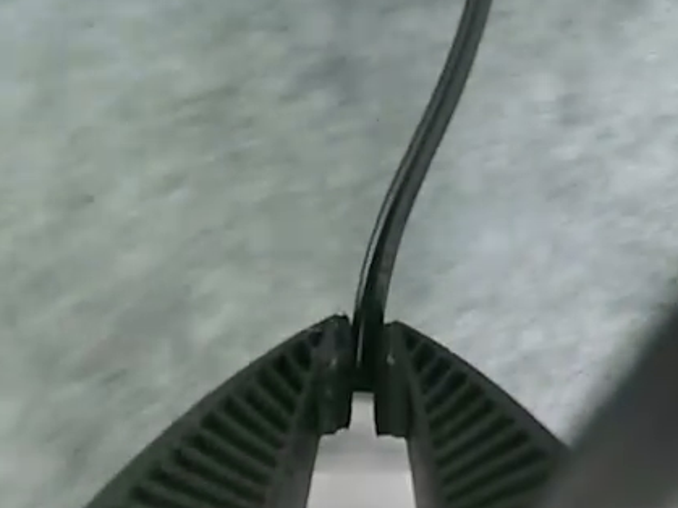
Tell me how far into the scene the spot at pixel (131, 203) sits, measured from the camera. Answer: 7.4 inches
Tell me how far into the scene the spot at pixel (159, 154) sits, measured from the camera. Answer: 7.3 inches
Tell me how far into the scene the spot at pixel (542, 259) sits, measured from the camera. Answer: 7.8 inches
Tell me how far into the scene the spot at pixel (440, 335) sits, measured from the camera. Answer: 8.0 inches
